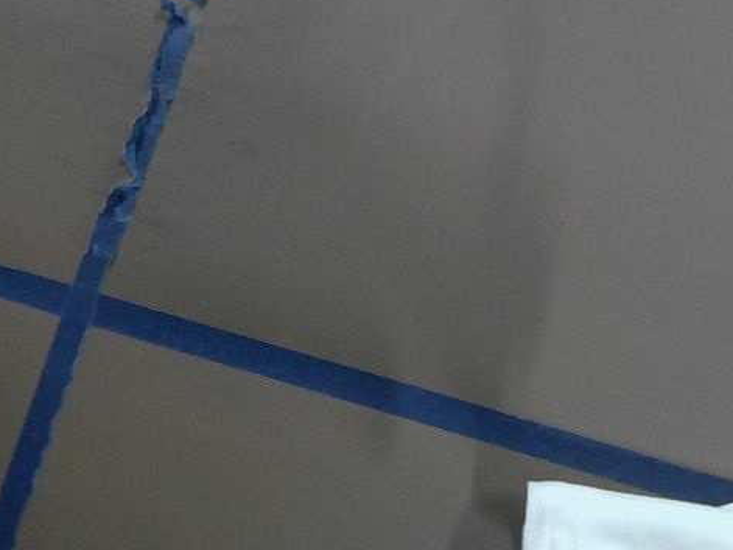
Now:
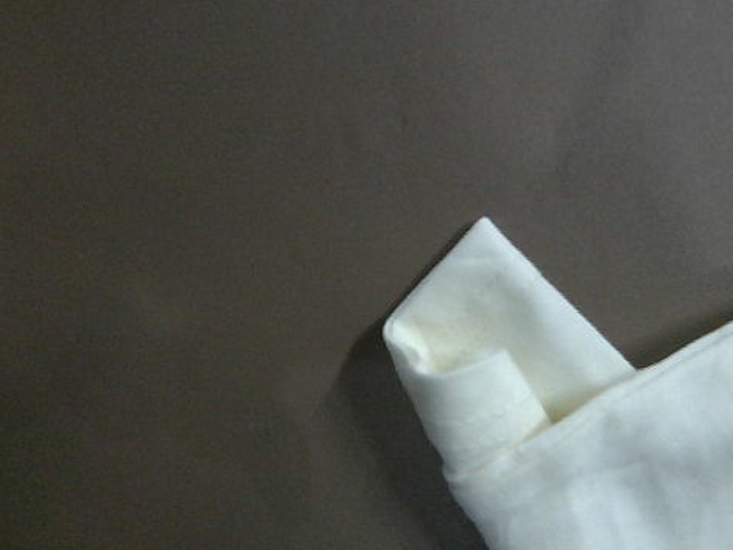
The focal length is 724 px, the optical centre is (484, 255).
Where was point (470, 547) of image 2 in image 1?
out of view
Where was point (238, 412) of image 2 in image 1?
out of view
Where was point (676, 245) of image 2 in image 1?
out of view
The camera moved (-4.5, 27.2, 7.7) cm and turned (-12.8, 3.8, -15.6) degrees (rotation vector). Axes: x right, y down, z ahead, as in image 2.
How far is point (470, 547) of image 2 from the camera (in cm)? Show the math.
In image 1: out of view, so can't triangulate
Estimated depth ~ 18.0 cm
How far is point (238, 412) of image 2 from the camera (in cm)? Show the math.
In image 1: out of view, so can't triangulate
Estimated depth ~ 17.2 cm
